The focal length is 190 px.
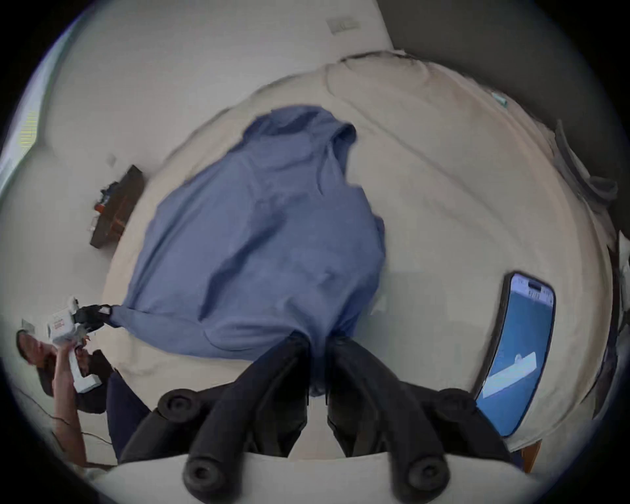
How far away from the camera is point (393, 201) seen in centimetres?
19.4

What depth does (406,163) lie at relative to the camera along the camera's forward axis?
0.690ft

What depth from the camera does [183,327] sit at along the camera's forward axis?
21.5cm

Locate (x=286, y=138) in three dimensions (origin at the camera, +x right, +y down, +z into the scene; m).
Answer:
(-0.059, -0.238, 0.341)

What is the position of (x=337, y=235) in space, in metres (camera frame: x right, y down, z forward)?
(0.023, -0.017, 0.187)

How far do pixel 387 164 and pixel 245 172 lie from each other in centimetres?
25.9

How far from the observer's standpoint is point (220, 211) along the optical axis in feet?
0.981

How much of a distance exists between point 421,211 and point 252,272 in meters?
0.204

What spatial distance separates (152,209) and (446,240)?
918 millimetres

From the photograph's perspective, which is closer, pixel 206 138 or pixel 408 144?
pixel 408 144

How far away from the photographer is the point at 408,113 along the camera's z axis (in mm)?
257

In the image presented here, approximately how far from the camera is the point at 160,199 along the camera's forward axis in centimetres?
57.2

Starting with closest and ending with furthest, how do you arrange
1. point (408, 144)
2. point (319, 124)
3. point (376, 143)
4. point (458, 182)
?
point (458, 182) < point (408, 144) < point (376, 143) < point (319, 124)

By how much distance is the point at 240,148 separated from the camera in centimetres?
40.4

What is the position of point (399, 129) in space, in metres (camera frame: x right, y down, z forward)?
(0.139, -0.202, 0.244)

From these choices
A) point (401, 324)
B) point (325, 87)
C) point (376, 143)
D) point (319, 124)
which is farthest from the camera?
point (325, 87)

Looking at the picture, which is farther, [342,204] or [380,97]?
[380,97]

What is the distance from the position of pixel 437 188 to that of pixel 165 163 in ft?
5.397

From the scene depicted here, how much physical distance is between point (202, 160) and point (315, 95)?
43.0 centimetres

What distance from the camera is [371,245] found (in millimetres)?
172

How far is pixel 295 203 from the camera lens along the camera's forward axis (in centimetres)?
23.6

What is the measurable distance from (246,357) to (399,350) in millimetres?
158
